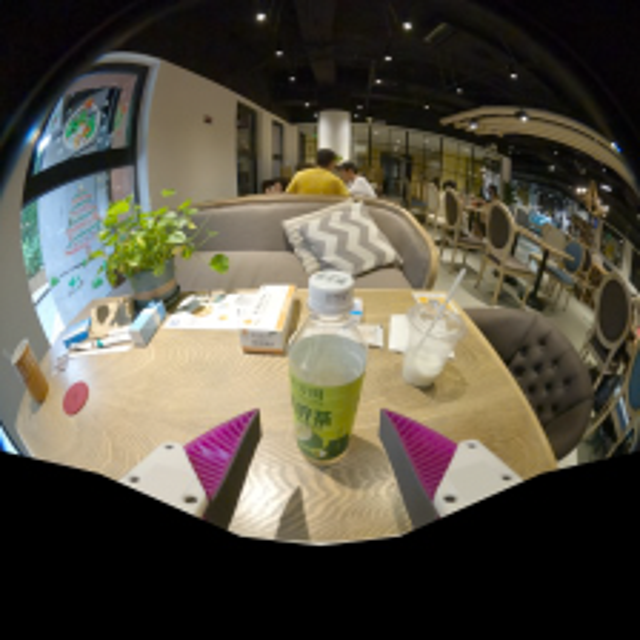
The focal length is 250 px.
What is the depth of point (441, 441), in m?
0.10
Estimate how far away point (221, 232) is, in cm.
141.4
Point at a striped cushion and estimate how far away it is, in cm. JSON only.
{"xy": [344, 241], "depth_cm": 118.8}
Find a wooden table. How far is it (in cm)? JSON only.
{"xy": [172, 401], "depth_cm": 31.7}
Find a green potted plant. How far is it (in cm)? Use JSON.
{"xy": [141, 247], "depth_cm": 40.7}
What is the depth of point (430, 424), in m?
0.30
